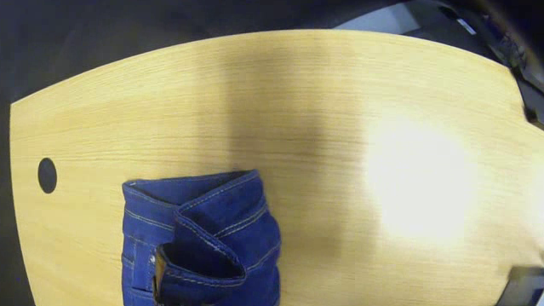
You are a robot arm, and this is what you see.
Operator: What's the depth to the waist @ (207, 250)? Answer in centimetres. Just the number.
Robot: 14.0
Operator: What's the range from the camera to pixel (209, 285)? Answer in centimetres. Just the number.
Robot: 11.3
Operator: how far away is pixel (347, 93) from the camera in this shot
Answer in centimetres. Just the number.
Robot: 20.1
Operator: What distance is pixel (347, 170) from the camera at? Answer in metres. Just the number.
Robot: 0.199
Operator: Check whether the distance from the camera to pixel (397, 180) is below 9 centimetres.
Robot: no
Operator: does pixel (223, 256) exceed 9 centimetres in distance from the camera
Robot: yes
